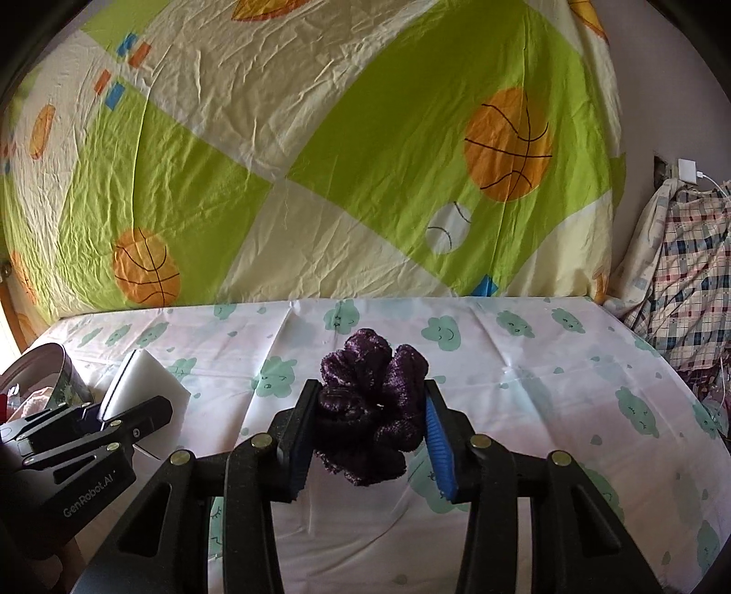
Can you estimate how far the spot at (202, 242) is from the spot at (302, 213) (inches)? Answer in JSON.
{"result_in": 5.8}

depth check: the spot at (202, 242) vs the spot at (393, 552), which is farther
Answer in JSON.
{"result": "spot at (202, 242)"}

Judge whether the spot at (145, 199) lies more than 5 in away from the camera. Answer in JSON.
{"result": true}

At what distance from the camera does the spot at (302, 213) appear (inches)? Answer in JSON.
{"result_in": 13.0}

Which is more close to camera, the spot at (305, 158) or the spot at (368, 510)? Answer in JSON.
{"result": "spot at (368, 510)"}

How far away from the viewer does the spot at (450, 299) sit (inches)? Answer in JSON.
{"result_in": 14.7}

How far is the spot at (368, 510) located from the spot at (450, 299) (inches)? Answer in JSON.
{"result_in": 11.6}

